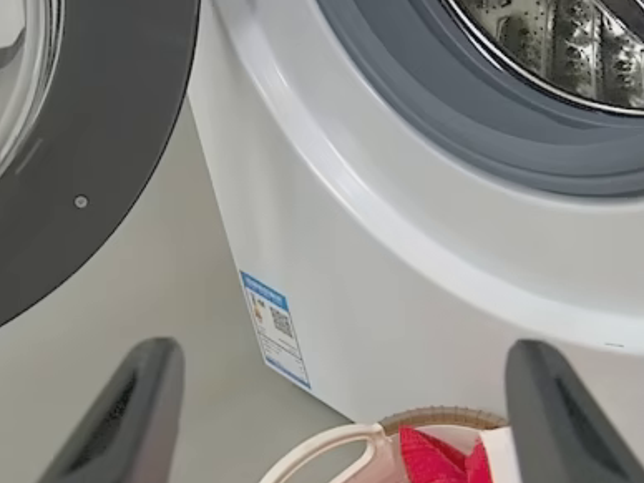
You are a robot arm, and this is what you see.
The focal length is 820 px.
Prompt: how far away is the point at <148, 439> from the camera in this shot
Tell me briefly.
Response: Maybe 0.085 meters.

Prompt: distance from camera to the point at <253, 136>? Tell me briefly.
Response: 0.606 meters.

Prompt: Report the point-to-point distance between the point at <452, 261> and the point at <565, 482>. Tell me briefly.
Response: Approximately 0.444 meters.

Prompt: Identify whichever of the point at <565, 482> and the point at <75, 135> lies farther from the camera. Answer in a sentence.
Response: It's the point at <75, 135>.

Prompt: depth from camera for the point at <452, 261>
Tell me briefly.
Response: Approximately 0.520 meters.

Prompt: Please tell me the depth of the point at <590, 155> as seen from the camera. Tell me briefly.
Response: Somewhere near 0.406 meters.

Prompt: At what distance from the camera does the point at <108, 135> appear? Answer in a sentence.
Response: It's about 0.526 meters away.

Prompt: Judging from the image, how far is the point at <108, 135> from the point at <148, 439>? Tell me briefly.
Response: Best guess: 0.465 meters.

